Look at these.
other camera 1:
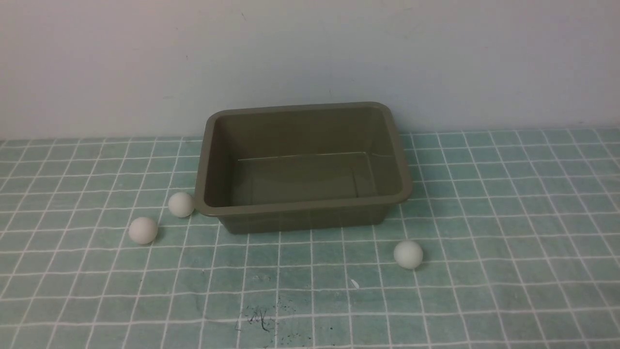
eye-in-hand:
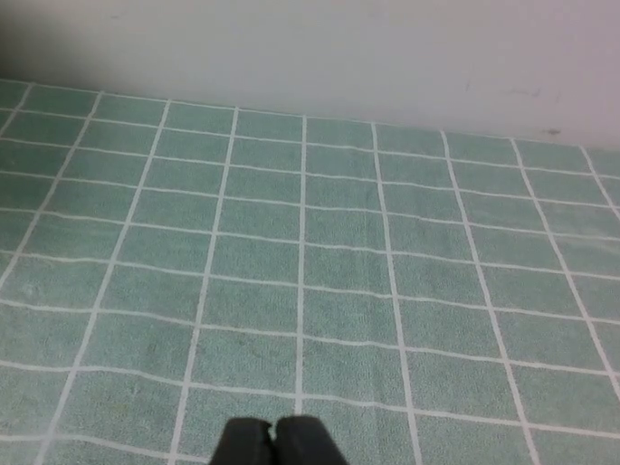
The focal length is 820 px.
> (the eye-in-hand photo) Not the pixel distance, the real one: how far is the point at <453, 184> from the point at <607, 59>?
~0.145 m
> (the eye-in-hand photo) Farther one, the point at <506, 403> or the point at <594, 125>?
the point at <594, 125>
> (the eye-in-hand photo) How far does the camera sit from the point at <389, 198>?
~0.500 m
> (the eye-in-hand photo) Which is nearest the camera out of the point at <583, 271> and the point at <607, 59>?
the point at <583, 271>
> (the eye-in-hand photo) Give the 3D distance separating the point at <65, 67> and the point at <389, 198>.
~0.252 m
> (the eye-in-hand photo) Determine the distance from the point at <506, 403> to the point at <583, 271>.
~0.129 m
